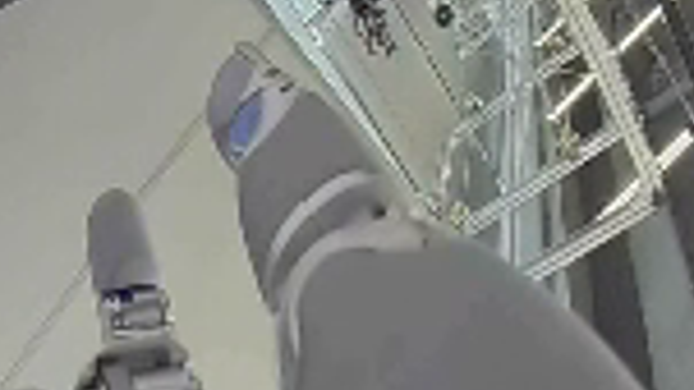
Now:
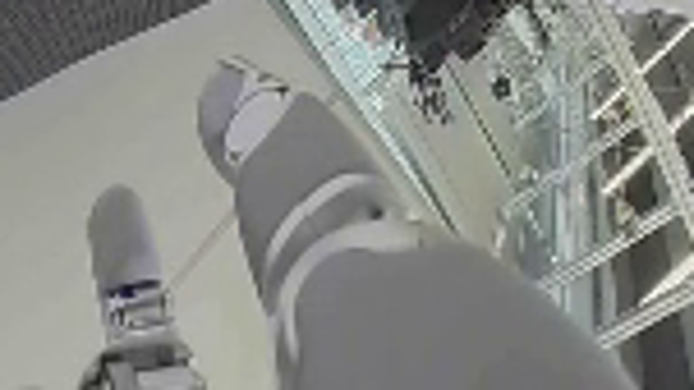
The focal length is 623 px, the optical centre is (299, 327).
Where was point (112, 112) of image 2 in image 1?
[44, 61]
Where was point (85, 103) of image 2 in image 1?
[15, 53]
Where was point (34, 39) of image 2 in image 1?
out of view
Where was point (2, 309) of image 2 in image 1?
out of view
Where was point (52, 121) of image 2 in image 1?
out of view
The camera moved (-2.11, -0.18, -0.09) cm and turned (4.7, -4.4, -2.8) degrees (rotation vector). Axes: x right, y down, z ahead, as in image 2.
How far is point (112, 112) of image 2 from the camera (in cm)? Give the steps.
In image 1: (44, 61)
Lens distortion: too large to triangulate
Estimated depth ≈ 127.2 cm
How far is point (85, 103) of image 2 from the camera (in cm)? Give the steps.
In image 1: (15, 53)
Lens distortion: too large to triangulate
Estimated depth ≈ 123.5 cm
